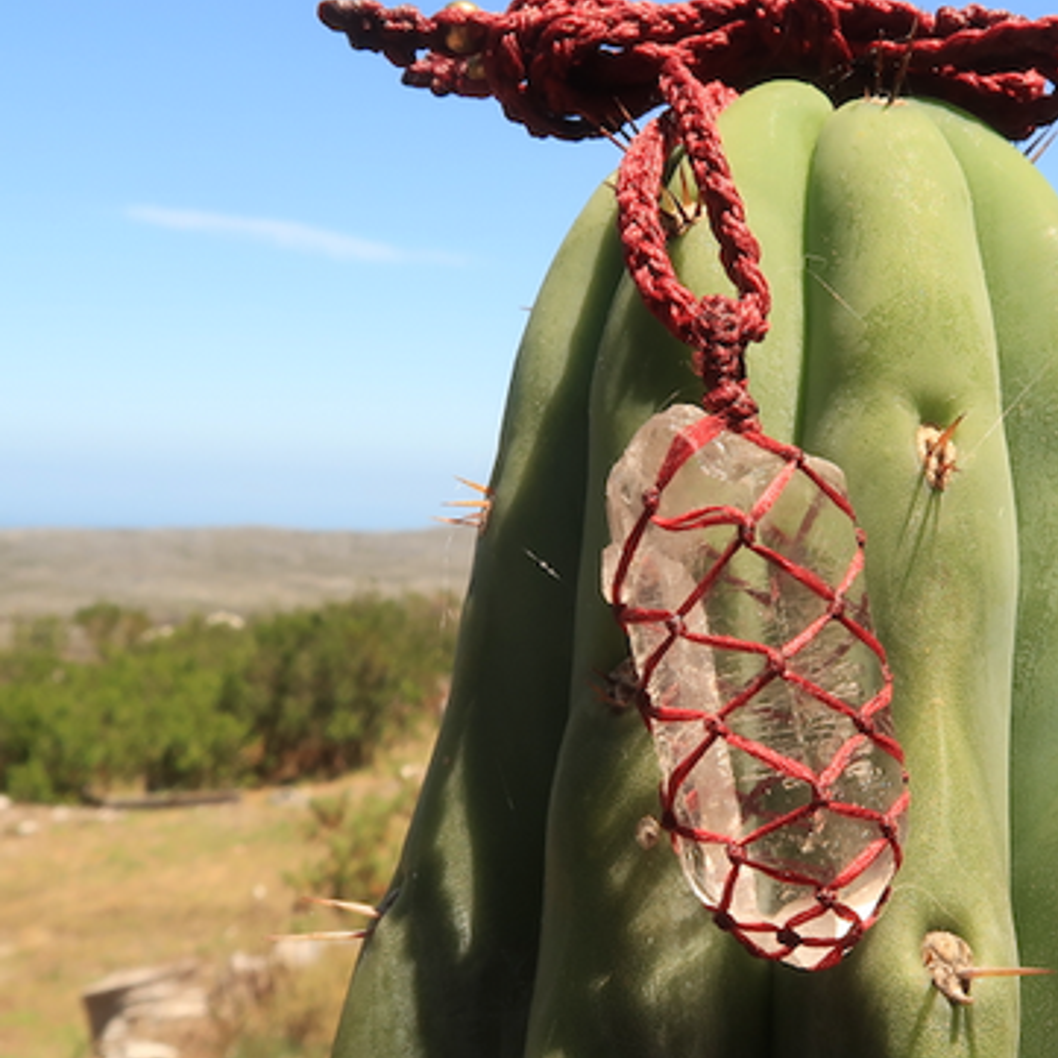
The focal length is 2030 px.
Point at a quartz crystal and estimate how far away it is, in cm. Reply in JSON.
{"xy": [757, 681], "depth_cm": 19.0}
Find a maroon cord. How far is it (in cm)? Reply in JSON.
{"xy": [696, 74], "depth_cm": 24.3}
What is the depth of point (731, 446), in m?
0.196
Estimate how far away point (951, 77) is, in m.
0.250
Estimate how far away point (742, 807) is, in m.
0.201
